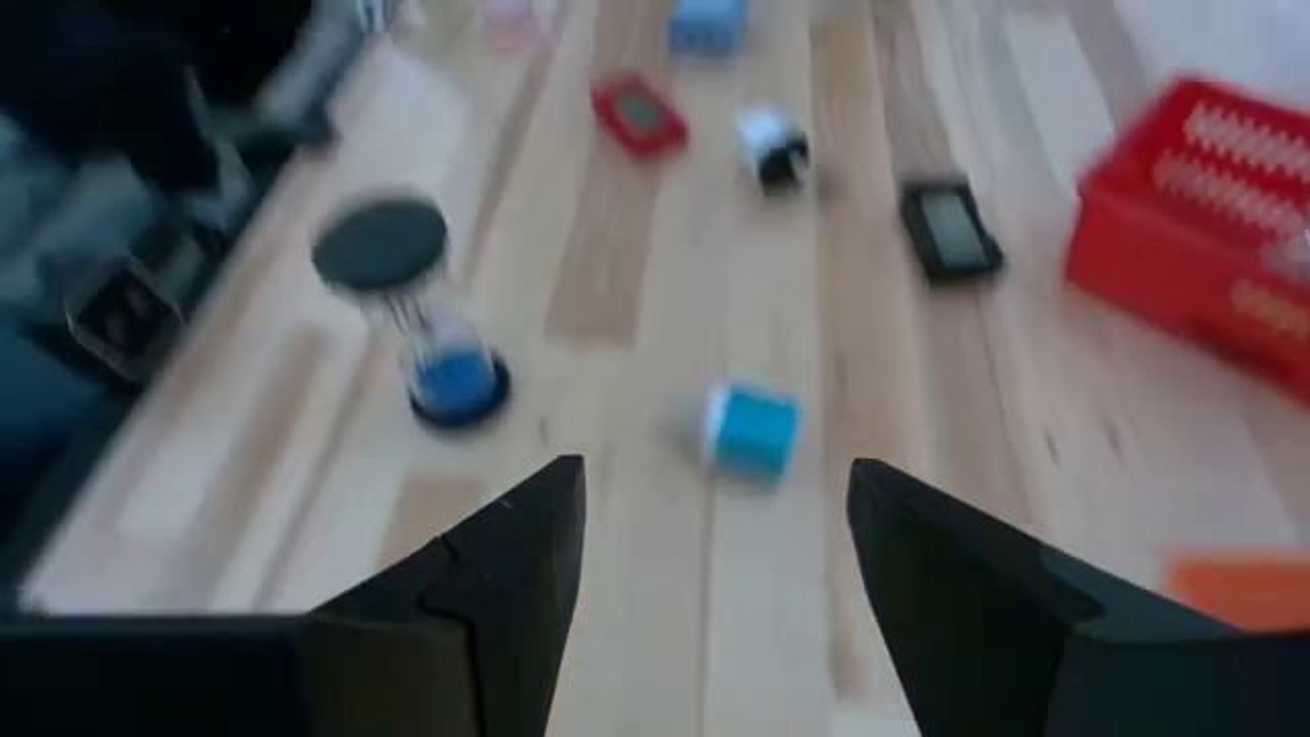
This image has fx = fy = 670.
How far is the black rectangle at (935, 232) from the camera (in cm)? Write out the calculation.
Real size ≈ 3.7 cm
Edges: (912, 243), (976, 215)
Size in pixels = √((976 − 912)² + (243 − 215)²) = 70 px
Distance from the camera = focal length × real size ÷ size in pixels = 670 × 3.7 ÷ 70 = 35.4 cm
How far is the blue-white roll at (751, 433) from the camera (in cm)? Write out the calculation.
Real size ≈ 3.5 cm
Edges: (703, 424), (793, 442)
Size in pixels = √((793 − 703)² + (442 − 424)²) = 92 px
Distance from the camera = focal length × real size ÷ size in pixels = 670 × 3.5 ÷ 92 = 25.5 cm
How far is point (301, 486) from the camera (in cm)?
28.5
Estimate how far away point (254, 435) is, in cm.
30.1
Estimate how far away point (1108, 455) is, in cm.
27.2
